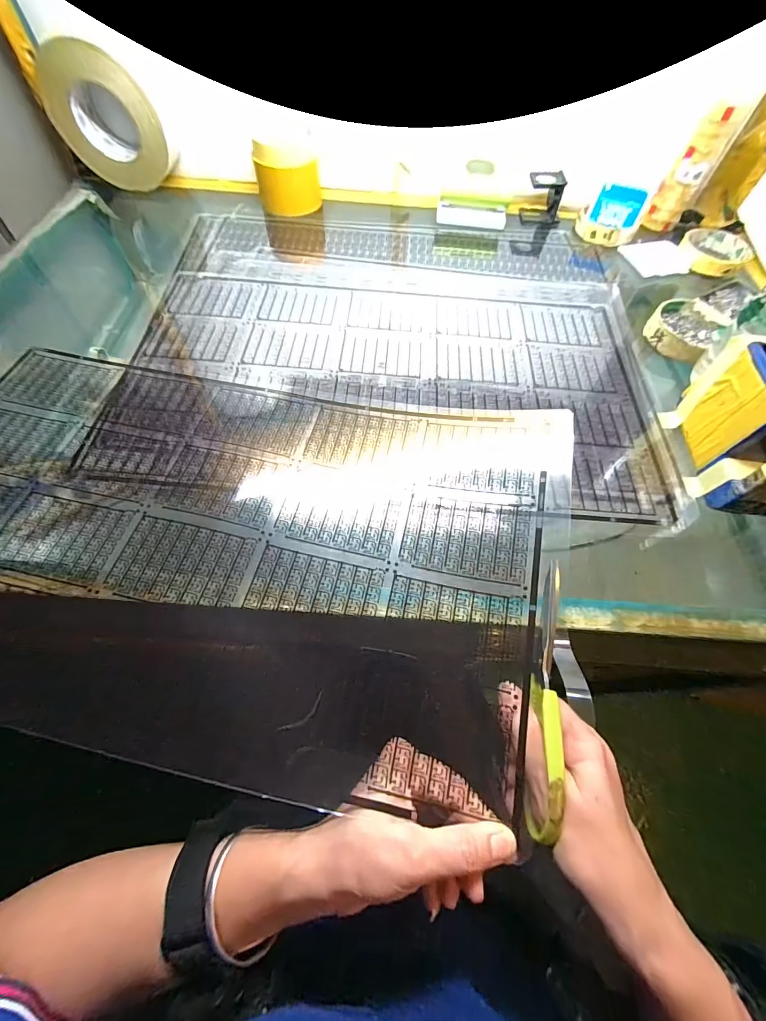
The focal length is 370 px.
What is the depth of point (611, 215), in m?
0.483
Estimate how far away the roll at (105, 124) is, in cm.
47.7
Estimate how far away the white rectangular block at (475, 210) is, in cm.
51.9
